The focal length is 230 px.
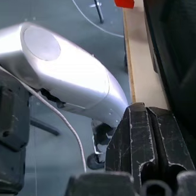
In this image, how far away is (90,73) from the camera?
14.95 inches

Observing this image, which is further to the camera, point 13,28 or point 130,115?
point 13,28

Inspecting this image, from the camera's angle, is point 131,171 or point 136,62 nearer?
point 131,171

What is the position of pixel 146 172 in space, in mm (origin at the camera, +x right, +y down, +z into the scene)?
(12, 19, 60)

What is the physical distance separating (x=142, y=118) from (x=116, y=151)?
0.057ft

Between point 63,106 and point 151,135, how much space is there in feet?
1.08

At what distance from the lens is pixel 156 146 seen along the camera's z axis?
68mm

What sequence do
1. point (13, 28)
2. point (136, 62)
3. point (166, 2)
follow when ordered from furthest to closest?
point (13, 28) → point (136, 62) → point (166, 2)

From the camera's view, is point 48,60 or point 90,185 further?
point 48,60

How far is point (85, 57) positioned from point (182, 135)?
320mm

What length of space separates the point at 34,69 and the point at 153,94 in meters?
0.24

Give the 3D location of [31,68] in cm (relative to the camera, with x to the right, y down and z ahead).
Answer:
(-8.5, -3.8, 32.1)

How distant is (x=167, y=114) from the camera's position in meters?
0.09

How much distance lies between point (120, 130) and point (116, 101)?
35.3 centimetres

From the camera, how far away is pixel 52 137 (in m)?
1.07

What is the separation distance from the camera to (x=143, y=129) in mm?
72

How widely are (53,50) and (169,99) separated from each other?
0.899 feet

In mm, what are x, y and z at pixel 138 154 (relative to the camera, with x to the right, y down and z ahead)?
(11, 15, 62)

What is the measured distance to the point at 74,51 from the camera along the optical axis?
1.219ft

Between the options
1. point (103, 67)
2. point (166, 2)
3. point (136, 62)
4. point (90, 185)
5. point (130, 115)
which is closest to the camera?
point (90, 185)

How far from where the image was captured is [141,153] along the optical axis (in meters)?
0.06

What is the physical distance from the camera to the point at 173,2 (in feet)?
0.34

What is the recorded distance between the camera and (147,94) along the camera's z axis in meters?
0.12
